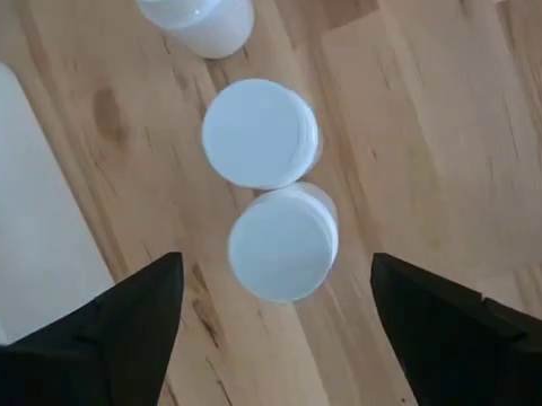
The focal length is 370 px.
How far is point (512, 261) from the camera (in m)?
0.170
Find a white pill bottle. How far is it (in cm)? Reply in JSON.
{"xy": [210, 24], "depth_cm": 14.6}
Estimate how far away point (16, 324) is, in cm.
14.7
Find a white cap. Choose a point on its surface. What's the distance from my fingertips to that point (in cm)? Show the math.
Where the fingertips would meet: at (282, 266), depth ≈ 10.9 cm
White cap: at (260, 137), depth ≈ 12.1 cm
Ahead = object depth - fingertip depth = 12.1 - 10.9 = 1.2 cm
Right of the fingertips ≈ -0.6 cm
Down from the fingertips ≈ -4.1 cm
Distance = sqrt(ahead^2 + right^2 + down^2) = sqrt(1.2^2 + (-0.6)^2 + (-4.1)^2) = 4.3 cm
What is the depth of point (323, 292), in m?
0.193
